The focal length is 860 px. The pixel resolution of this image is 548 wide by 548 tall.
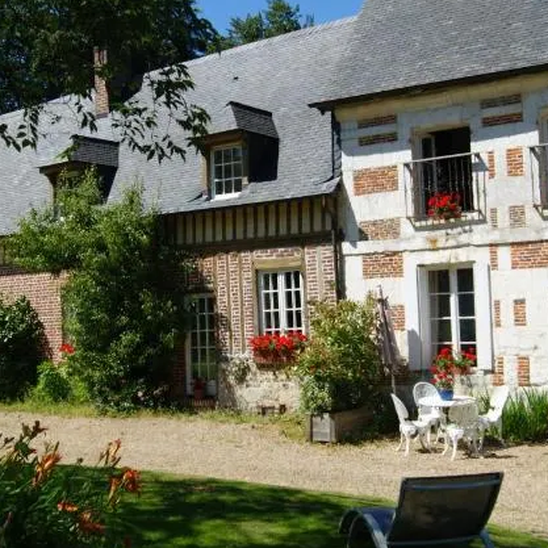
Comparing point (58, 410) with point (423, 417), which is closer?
point (423, 417)

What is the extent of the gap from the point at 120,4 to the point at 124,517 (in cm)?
441

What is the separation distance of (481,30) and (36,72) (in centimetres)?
655

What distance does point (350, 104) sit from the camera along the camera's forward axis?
42.5 feet

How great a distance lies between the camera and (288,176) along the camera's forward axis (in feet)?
45.5

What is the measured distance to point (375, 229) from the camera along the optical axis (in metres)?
12.9

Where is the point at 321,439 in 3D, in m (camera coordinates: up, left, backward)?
(-2.22, -0.63, -11.63)

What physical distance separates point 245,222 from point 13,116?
32.4ft

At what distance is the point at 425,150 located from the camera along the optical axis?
1294 centimetres

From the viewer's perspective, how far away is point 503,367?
11873 mm

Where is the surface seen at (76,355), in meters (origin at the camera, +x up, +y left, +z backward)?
(-1.40, 3.39, -14.77)

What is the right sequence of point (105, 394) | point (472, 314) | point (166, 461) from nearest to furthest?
1. point (166, 461)
2. point (472, 314)
3. point (105, 394)

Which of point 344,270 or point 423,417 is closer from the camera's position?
point 423,417

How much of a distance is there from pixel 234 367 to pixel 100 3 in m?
7.82

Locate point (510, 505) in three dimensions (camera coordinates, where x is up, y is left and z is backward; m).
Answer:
(-2.13, -2.19, -8.07)

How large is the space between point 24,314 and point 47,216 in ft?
8.82

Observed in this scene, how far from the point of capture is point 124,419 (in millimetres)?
13892

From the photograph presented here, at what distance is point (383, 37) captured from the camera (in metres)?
13.7

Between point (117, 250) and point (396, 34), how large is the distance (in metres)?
5.76

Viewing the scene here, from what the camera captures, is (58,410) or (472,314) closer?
(472,314)

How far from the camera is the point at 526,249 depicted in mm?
11707

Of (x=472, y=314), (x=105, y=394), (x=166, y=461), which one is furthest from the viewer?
(x=105, y=394)

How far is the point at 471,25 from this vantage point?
1285cm
